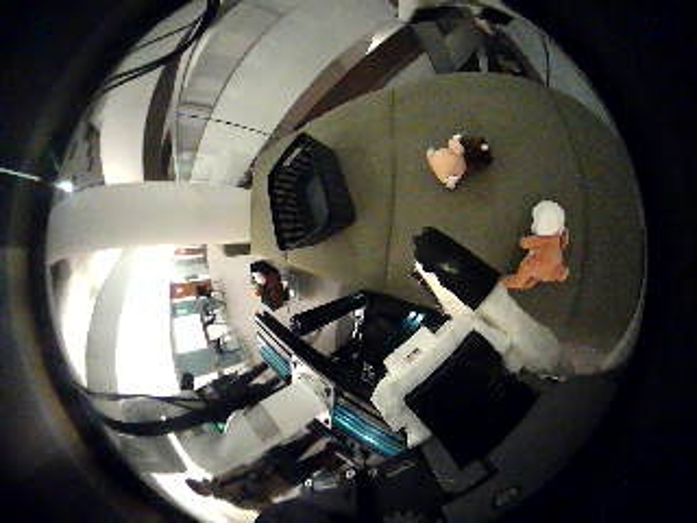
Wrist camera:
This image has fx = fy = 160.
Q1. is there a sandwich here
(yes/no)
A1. no

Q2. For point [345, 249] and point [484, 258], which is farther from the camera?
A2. point [345, 249]

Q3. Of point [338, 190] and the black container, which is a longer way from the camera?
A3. the black container

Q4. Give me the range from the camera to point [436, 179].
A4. approximately 371 mm

